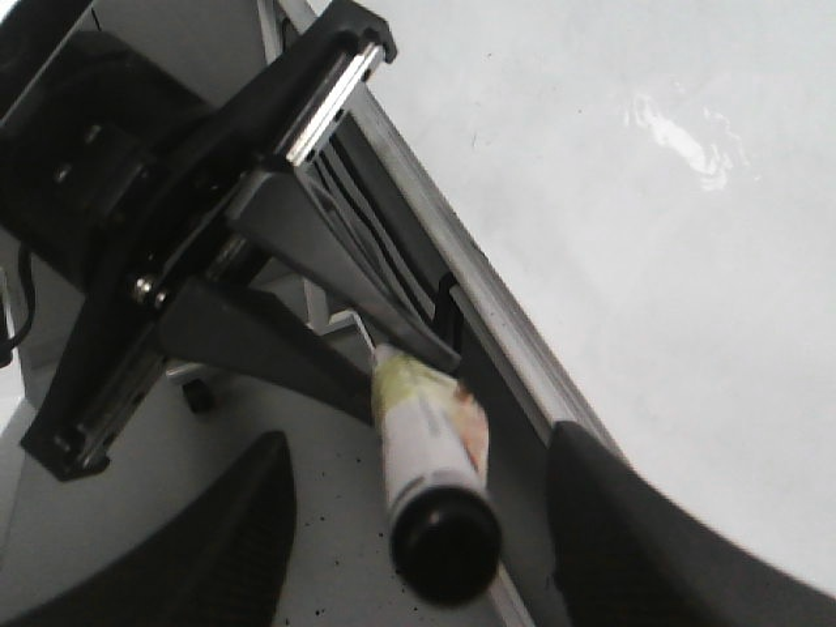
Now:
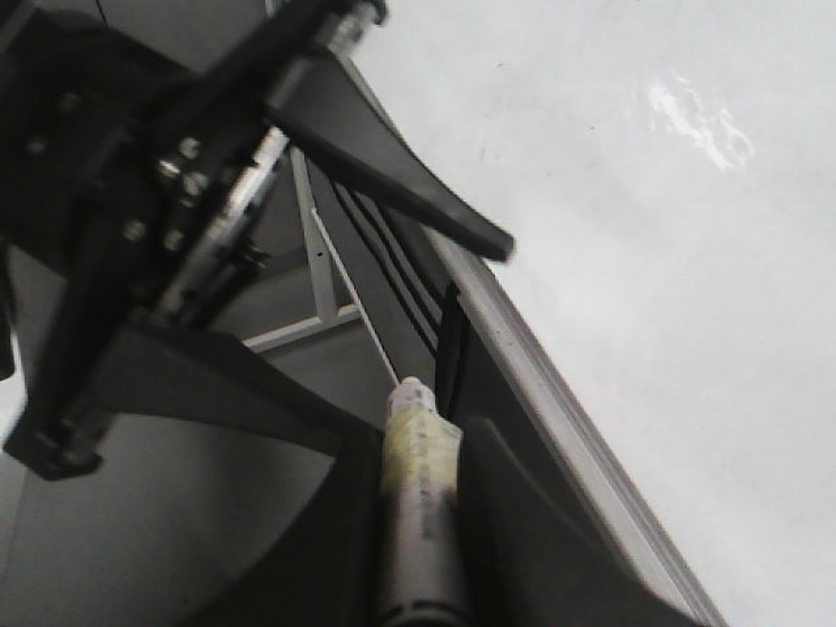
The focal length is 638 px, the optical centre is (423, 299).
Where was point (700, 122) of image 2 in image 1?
[685, 102]
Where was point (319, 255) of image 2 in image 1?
hidden
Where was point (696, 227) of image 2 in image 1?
[682, 204]
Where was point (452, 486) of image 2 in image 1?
moved
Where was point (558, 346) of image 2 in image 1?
[550, 325]
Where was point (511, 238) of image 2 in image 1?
moved
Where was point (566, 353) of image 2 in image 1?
[557, 331]
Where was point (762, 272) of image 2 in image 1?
[746, 243]
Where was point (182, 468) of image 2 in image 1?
[173, 475]
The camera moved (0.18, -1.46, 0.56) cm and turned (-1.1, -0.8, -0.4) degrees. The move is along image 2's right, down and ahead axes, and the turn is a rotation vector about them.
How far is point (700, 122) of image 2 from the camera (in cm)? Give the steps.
Match in image 1: (685, 102)
Lens distortion: small
Corrected for the turn = (685, 102) rotated by (1.1, 0.8, 0.4) degrees = (699, 89)
Disparity in y = 89 − 122 = -33 px
Pixels from centre = 89 − 299 = -210 px
Depth = (focal length × move down − pixels from centre × move ahead) ÷ disparity = (638 × (-1.46) − (-210) × 0.56) ÷ (-33) = (-931.48 − (-117.6)) ÷ (-33) = -813.88 ÷ (-33) = 24.7 cm
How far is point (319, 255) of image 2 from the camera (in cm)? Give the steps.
Match in image 1: hidden, so can't triangulate
Depth by eye ≈ 109.5 cm
